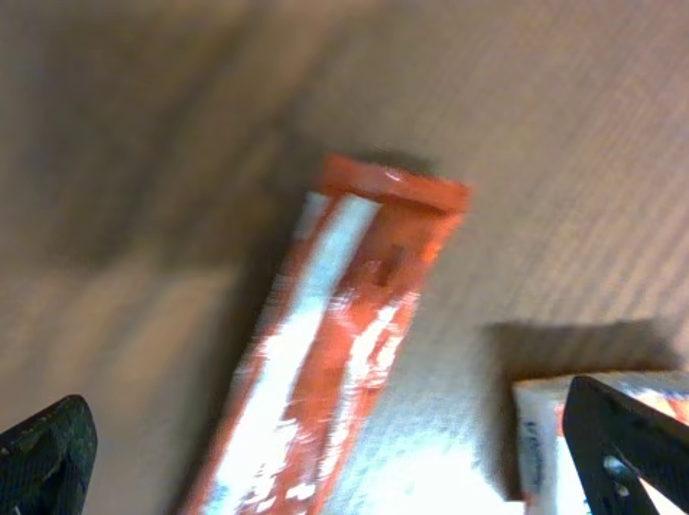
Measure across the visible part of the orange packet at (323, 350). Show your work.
True size: about 4.6 cm
Edges: (260, 321), (384, 379)
Size in the image = sqrt((384 - 260)^2 + (379 - 321)^2) = 137 px
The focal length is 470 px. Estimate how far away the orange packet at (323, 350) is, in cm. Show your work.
Distance = focal length * true size / size in the image = 470 * 4.6 / 137 = 15.8 cm
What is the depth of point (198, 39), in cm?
16.9
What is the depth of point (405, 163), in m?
0.172
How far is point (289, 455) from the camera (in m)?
0.152
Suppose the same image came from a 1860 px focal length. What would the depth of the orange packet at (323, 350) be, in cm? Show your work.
Distance = focal length * true size / size in the image = 1860 * 4.6 / 137 = 62.5 cm
